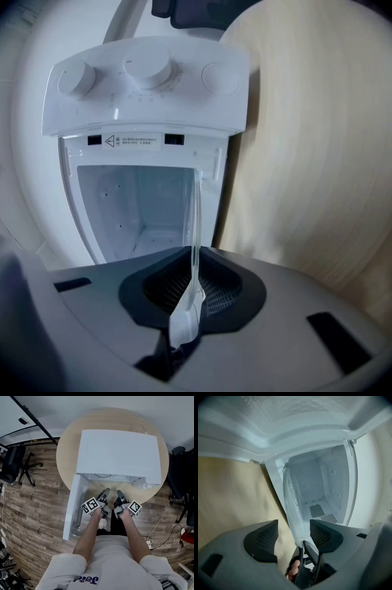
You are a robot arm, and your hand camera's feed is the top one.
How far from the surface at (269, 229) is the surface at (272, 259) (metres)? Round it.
0.03 metres

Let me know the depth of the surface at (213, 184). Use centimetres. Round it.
15 centimetres

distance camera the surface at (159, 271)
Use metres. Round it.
0.07 metres

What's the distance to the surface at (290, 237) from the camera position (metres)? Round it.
0.07 metres

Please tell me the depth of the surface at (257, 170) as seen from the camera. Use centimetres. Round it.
11 centimetres

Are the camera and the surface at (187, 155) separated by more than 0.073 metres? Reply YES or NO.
YES

